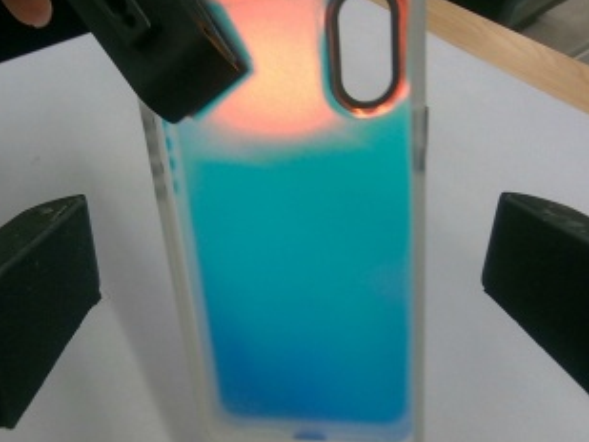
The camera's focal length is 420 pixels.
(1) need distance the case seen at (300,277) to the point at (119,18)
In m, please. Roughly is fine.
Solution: 0.08 metres
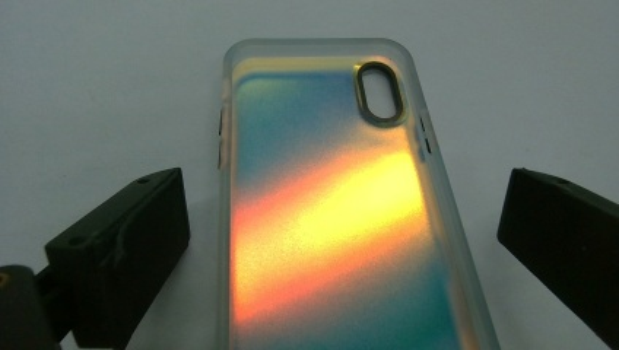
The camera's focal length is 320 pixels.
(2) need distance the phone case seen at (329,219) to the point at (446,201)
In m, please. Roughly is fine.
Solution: 0.04 metres
